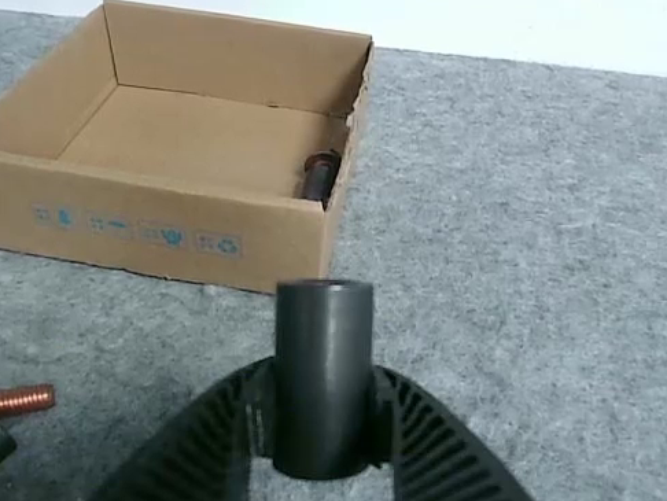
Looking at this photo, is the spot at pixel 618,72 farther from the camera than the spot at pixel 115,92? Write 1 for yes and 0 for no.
1
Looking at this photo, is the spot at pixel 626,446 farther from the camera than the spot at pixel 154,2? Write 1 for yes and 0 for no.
0
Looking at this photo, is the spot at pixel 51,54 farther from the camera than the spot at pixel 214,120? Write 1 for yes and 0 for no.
0
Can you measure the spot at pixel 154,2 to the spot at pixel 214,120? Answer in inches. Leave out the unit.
5.4
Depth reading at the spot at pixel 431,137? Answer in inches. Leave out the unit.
14.1
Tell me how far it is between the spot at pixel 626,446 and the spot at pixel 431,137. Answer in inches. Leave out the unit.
7.9
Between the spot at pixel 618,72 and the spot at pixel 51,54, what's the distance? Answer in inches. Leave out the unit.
14.1
